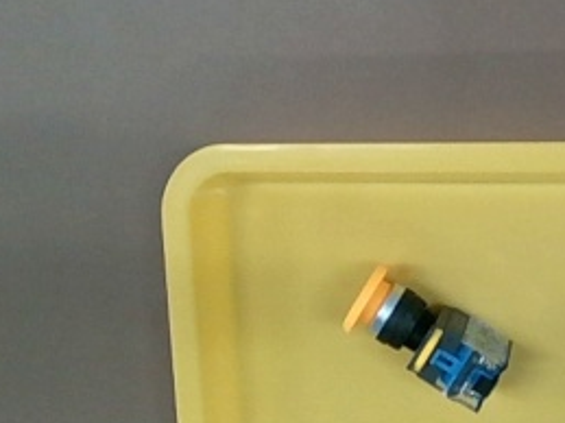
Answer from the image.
[request] closer one? the surface at x=317, y=103 / the surface at x=77, y=339
[reply] the surface at x=317, y=103
[request] Taking depth into account, what's the distance between the surface at x=382, y=343 and the surface at x=472, y=282?
[reply] 5.4 cm
[request] What's the depth of the surface at x=474, y=245 in this frame?
[reply] 41.4 cm
[request] The surface at x=472, y=282 is how far from the camera?
[reply] 41.8 cm
[request] Work out how far the surface at x=197, y=206 is from the camera's viewpoint.
[reply] 43.4 cm
[request] What's the camera depth reading for the surface at x=437, y=295?
[reply] 42.5 cm
[request] Is the separation between the surface at x=382, y=343 and the camera under 30 cm? True or false?
[reply] false
